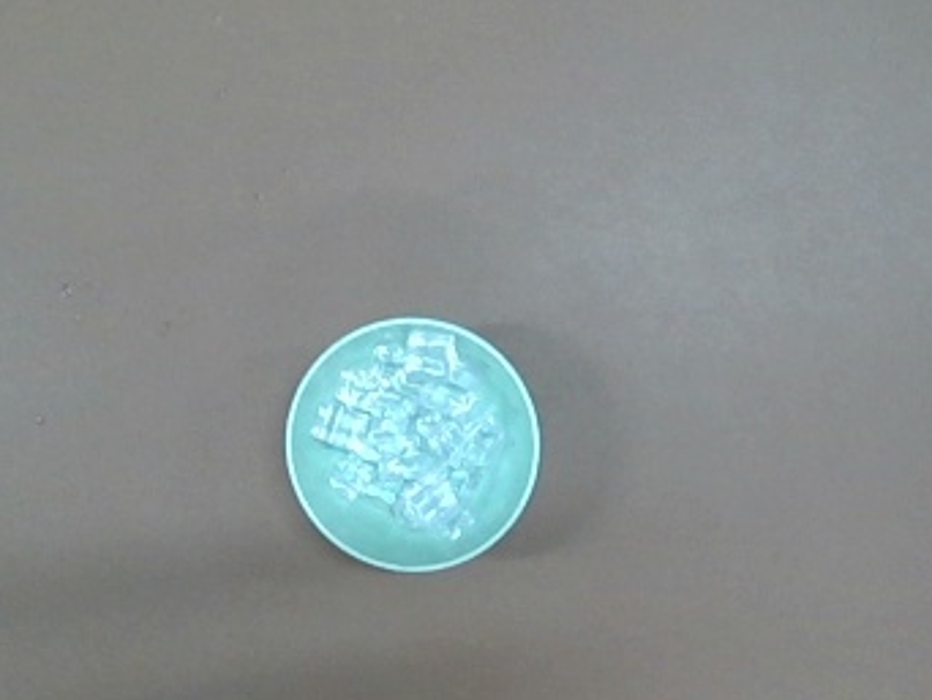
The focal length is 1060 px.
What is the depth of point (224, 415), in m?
0.609
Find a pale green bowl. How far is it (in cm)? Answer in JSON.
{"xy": [363, 529], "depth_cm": 58.0}
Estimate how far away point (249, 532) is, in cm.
61.7
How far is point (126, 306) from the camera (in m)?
0.602
